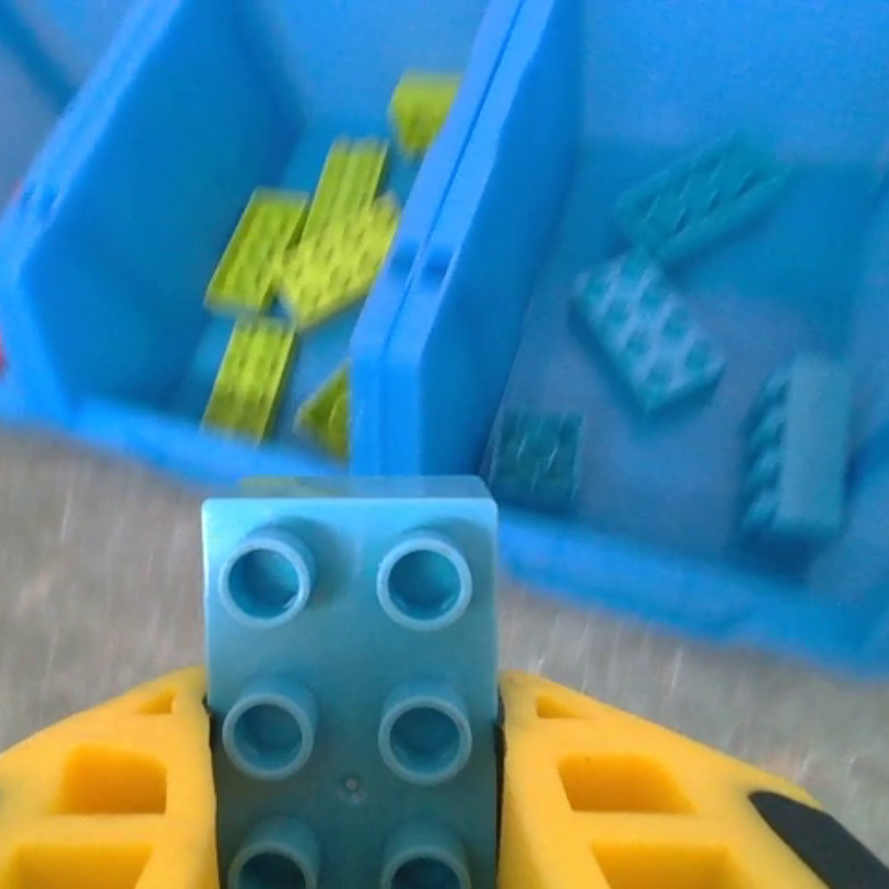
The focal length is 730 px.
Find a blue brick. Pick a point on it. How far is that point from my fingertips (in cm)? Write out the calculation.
Where the fingertips would meet: at (371, 710), depth ≈ 9.3 cm
Blue brick: at (701, 199), depth ≈ 30.4 cm
Forward = object depth - fingertip depth = 30.4 - 9.3 = 21.1 cm
Right of the fingertips ≈ 14.0 cm
Down from the fingertips ≈ -13.6 cm
Distance = sqrt(forward^2 + right^2 + down^2) = sqrt(21.1^2 + 14.0^2 + (-13.6)^2) = 28.7 cm
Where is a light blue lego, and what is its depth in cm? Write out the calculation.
Position in the image: (350, 625)
Edges: (207, 685), (494, 682)
Size in pixels = sqrt((494 - 207)^2 + (685 - 682)^2) = 287 px
Actual size ≈ 3.1 cm
Depth = focal length * actual size / size in pixels = 730 * 3.1 / 287 = 7.9 cm
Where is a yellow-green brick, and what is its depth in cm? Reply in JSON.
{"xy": [252, 378], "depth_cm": 33.2}
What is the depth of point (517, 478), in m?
0.272
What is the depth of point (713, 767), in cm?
6.7
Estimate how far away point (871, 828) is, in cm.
22.5
